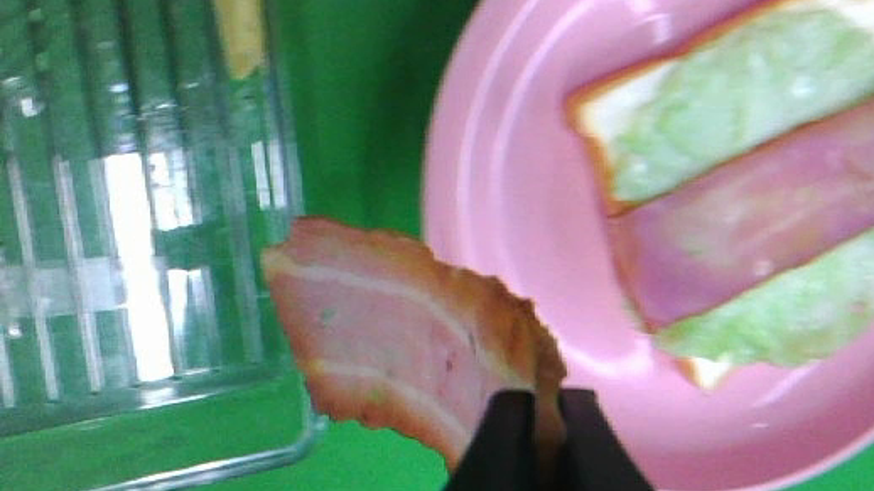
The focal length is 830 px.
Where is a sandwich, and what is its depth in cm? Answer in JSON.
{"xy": [778, 159], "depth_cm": 26.2}
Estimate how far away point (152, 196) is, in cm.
23.9
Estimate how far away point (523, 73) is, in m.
0.258
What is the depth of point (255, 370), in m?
0.255
